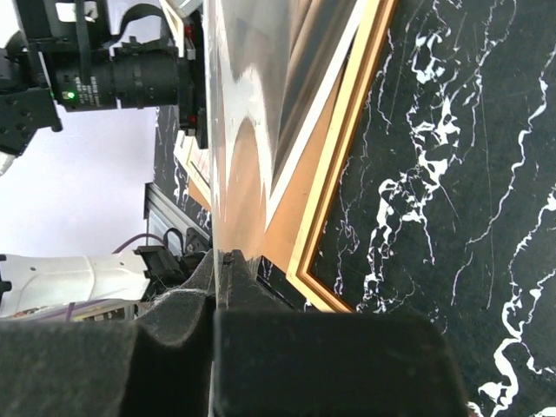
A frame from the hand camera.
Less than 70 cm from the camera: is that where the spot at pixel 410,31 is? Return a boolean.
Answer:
True
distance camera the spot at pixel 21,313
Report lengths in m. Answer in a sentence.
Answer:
The spot at pixel 21,313 has a depth from the camera of 0.436 m.
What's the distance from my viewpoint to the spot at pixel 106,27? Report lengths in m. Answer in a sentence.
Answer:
The spot at pixel 106,27 lies at roughly 0.305 m from the camera.
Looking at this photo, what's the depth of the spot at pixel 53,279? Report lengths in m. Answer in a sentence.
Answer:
The spot at pixel 53,279 is at a depth of 0.459 m.
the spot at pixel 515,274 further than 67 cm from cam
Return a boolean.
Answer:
False
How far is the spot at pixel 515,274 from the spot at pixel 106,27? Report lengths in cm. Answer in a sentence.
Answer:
The distance from the spot at pixel 515,274 to the spot at pixel 106,27 is 38.9 cm.
